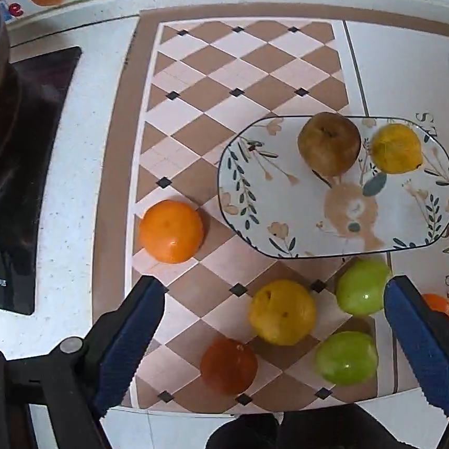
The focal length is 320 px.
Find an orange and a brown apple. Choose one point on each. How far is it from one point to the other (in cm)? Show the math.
Orange: pixel (171, 231), depth ≈ 29.2 cm
Brown apple: pixel (329, 142), depth ≈ 31.1 cm
Offset in the image plane ≈ 17.4 cm
Depth offset = 31.1 - 29.2 = 1.9 cm
Straight-line distance = sqrt(offset in the image plane^2 + depth offset^2) = sqrt(17.4^2 + 1.9^2) = 17.5 cm
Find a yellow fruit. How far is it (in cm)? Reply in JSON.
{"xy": [397, 148], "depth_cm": 32.1}
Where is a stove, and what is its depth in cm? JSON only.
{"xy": [25, 254], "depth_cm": 31.0}
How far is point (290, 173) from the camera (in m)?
0.359
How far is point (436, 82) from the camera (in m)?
0.429
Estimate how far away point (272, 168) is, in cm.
35.9
